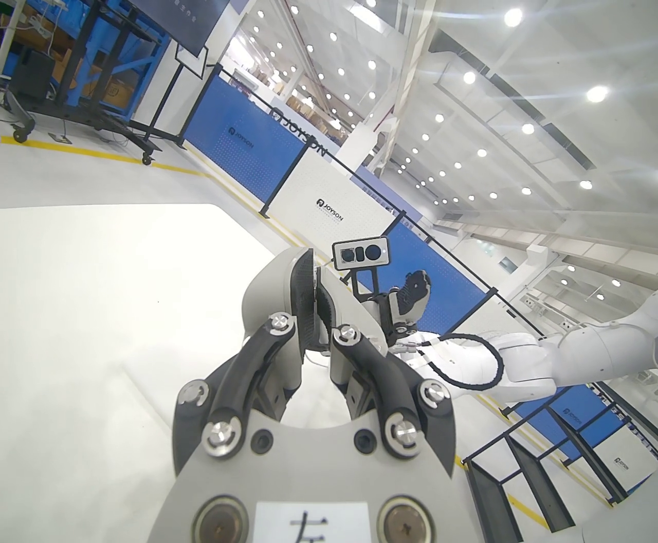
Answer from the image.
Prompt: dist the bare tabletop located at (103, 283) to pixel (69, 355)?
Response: 10 centimeters

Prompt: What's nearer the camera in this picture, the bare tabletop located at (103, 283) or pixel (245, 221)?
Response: The bare tabletop located at (103, 283)

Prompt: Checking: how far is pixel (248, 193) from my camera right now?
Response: 324 centimeters

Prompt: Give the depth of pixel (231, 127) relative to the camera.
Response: 300 centimeters

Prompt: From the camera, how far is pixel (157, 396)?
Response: 24 centimeters

